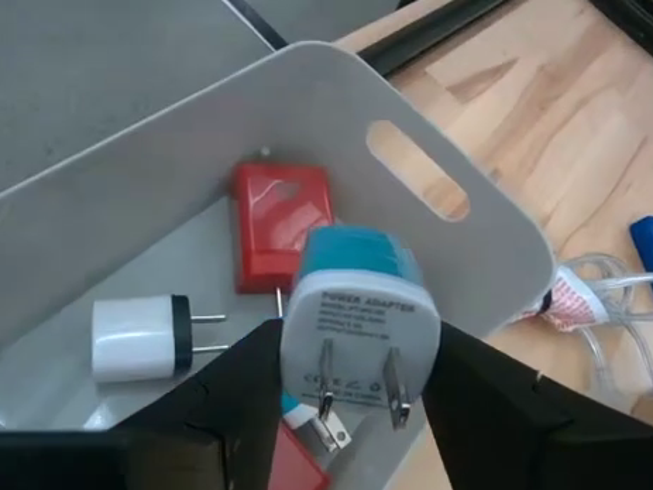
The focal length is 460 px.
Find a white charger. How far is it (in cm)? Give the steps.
Position in the image: (138, 339)
Edge pixels: (155, 297), (160, 377)
Apparent size = √((160 − 155)² + (377 − 297)²) = 80 px
True size ≈ 3.1 cm
Distance from the camera = focal length × true size / apparent size = 460 × 3.1 / 80 = 17.8 cm
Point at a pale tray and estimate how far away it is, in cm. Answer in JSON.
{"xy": [452, 157], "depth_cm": 19.8}
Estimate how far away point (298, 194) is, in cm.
22.3
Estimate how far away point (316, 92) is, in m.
0.21
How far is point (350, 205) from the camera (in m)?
0.25
